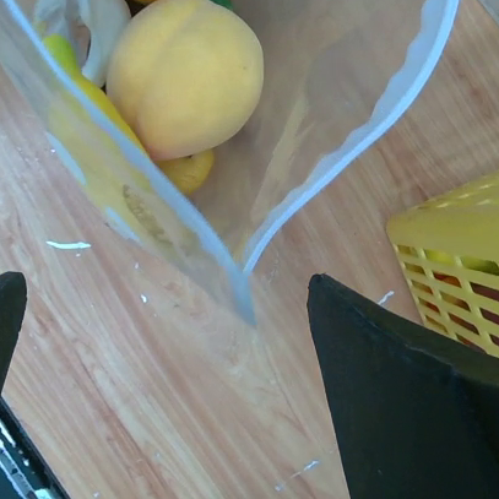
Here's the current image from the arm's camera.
Which way the yellow fruit at (184,72) moves to reach the yellow basket at (489,251), left or right in the image: right.
For the yellow basket at (489,251) versus the yellow fruit at (184,72) in the camera frame, the vertical direction is down.
